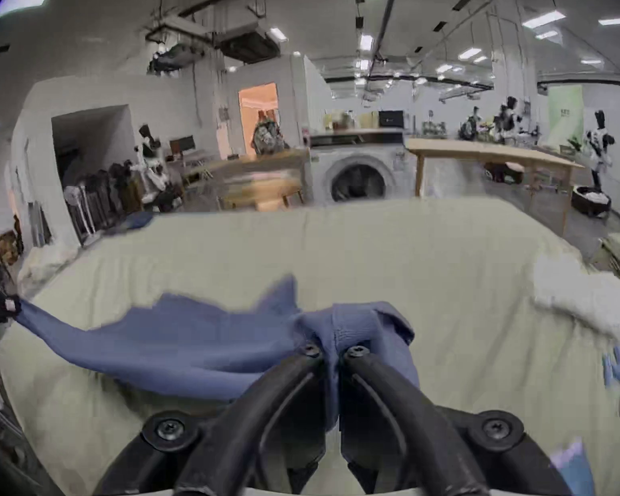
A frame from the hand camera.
Of pixel (x=165, y=94) and pixel (x=257, y=302), the lower depth value goes to pixel (x=257, y=302).
The segment joining pixel (x=263, y=100) and pixel (x=271, y=200) has a length of 214.4in.
In this image, the depth of pixel (x=263, y=100) is roughly 214.8in.
